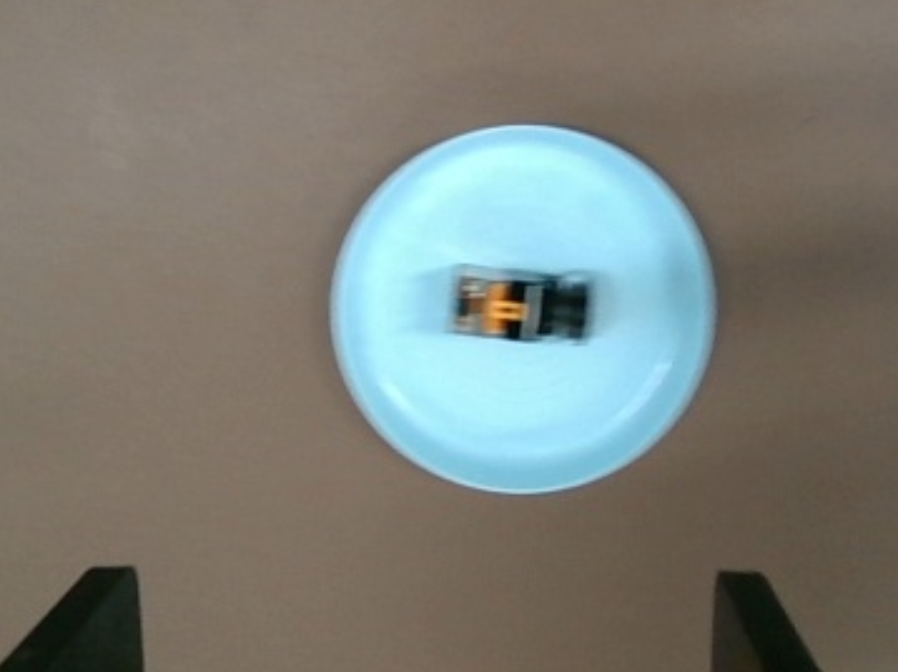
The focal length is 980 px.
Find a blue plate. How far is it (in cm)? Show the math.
Pixel: (495, 414)
Edges: (332, 309), (713, 309)
Apparent size = 713 - 332 = 381 px
Real size ~ 19.0 cm
Depth = focal length * real size / apparent size = 980 * 19.0 / 381 = 48.9 cm
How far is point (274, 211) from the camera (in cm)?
49.2
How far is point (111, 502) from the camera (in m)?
0.513
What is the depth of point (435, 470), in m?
0.494
